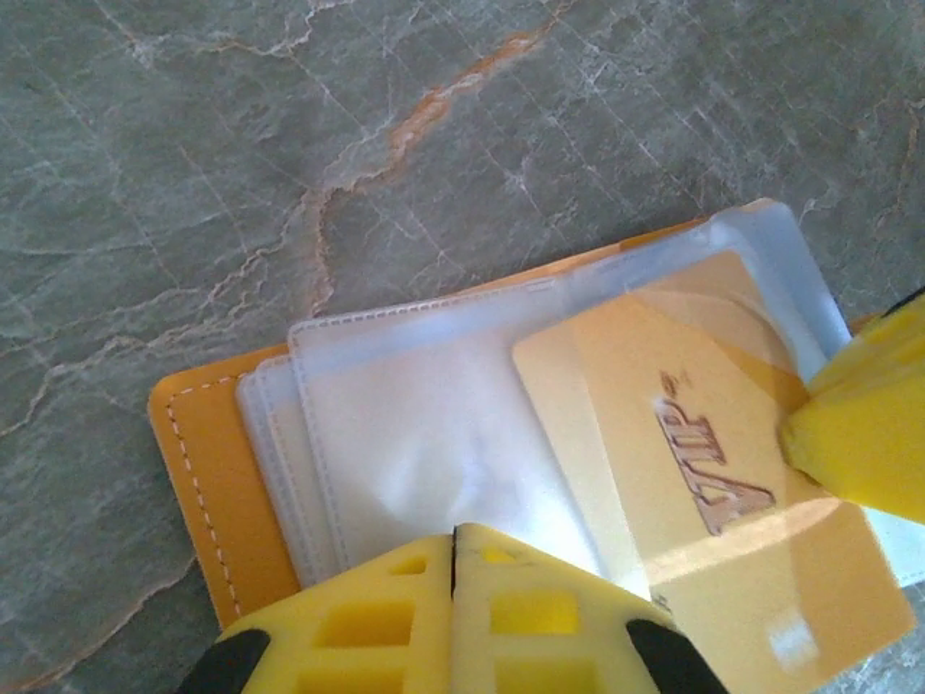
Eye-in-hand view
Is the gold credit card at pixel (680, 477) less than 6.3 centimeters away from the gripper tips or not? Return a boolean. true
